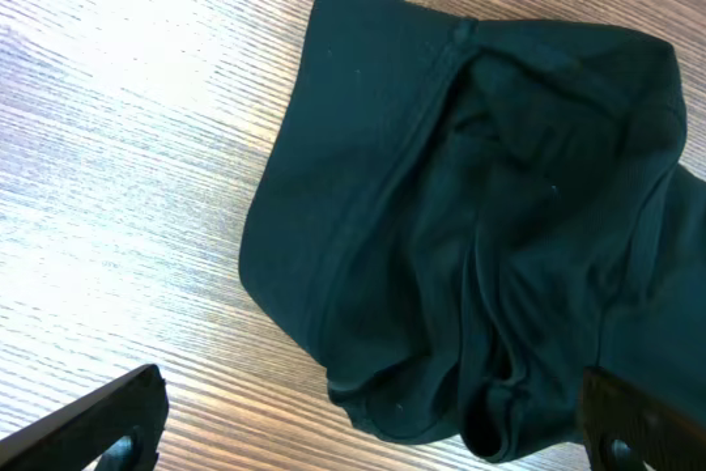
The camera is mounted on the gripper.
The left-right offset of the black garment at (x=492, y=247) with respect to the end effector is 2.5 inches to the right.
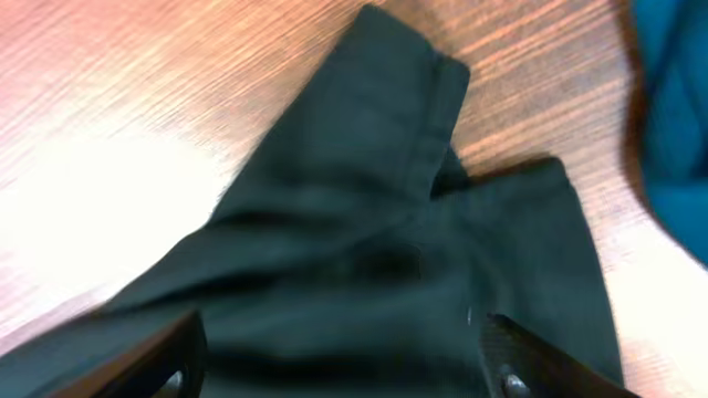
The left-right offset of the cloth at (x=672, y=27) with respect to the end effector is 3.4 inches to the right.
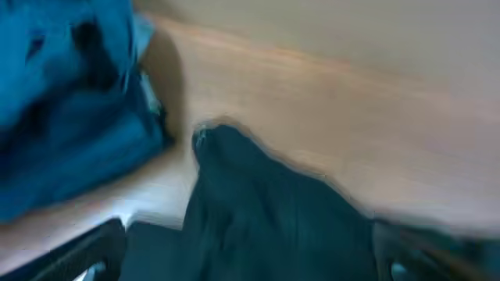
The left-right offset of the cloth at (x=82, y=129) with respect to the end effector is 5.2 inches to the left.
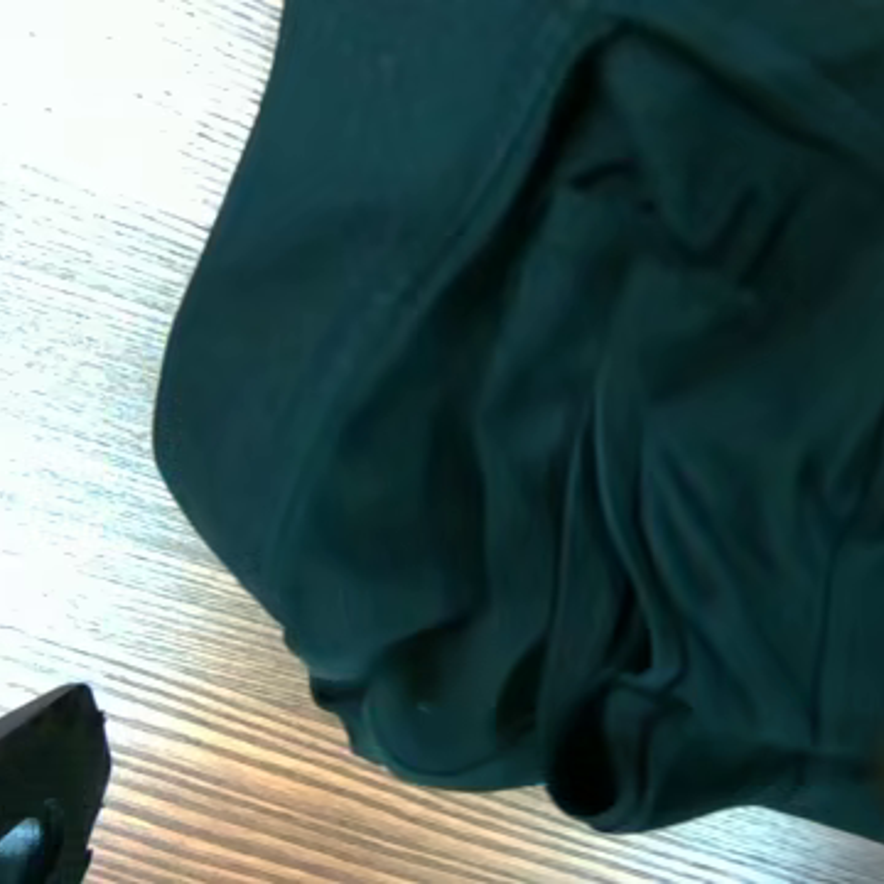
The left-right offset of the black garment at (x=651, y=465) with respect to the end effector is 1.6 inches to the right.
